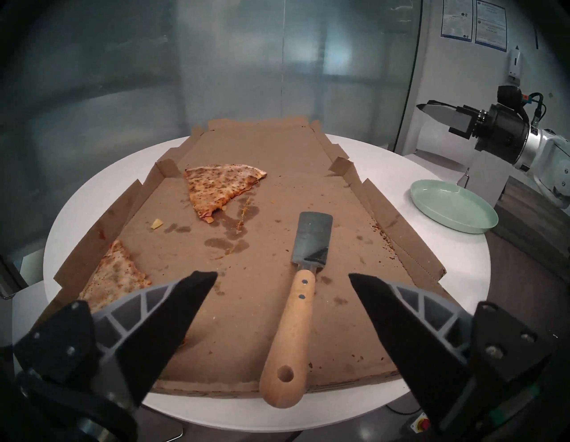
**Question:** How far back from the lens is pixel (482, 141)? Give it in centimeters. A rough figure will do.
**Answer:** 27 cm.

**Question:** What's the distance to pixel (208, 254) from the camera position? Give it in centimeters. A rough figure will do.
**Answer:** 28 cm.

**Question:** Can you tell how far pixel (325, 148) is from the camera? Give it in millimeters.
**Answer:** 639 mm.

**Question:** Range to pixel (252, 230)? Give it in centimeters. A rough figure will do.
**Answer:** 33 cm.

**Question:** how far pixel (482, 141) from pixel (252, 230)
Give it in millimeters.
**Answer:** 367 mm.

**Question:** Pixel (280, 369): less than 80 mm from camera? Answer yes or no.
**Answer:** No.

